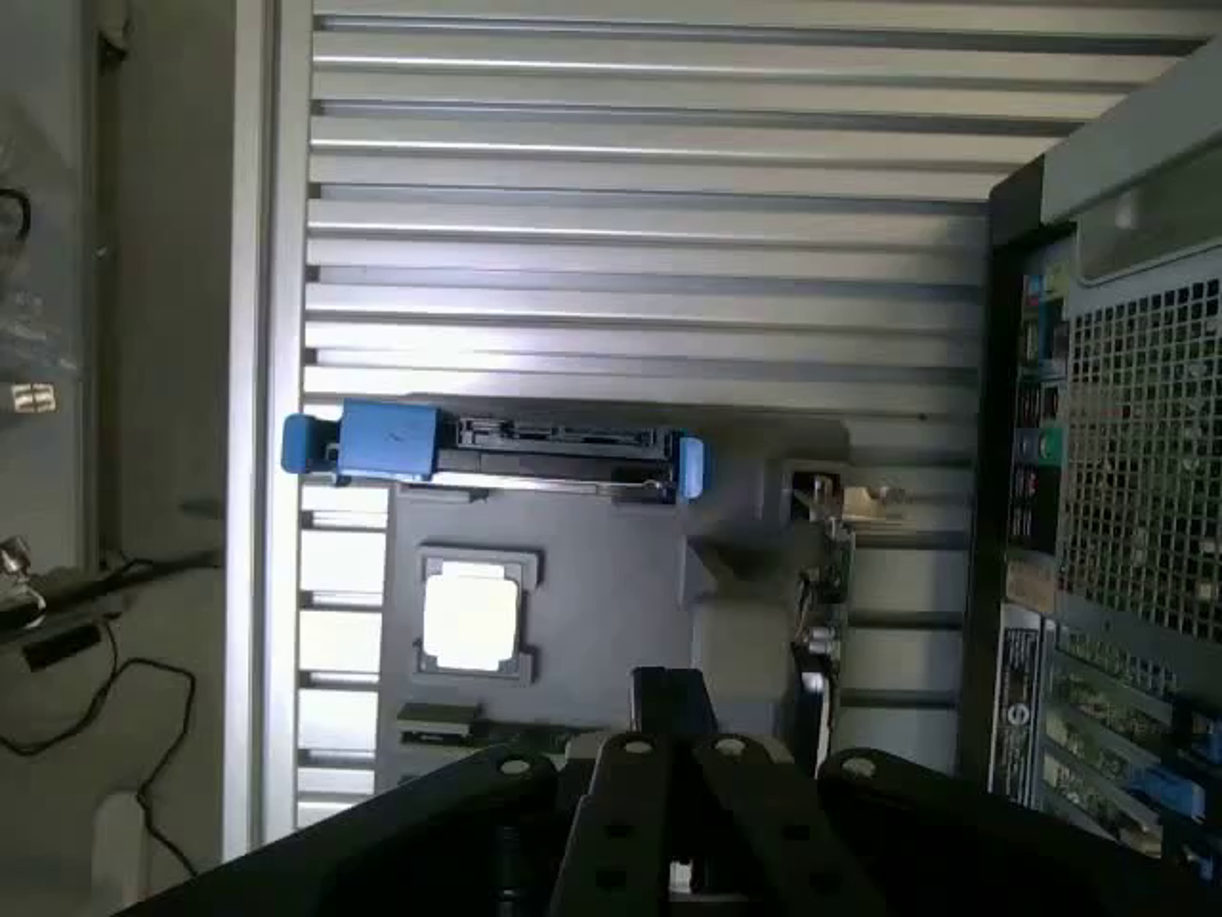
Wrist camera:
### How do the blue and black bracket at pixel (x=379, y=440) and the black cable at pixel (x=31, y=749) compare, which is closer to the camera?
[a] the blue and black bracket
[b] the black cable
[a]

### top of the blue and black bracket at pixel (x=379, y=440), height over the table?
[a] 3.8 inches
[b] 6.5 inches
[b]

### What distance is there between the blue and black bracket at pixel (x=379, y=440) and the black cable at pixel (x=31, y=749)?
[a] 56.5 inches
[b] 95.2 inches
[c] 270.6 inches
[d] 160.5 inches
[a]

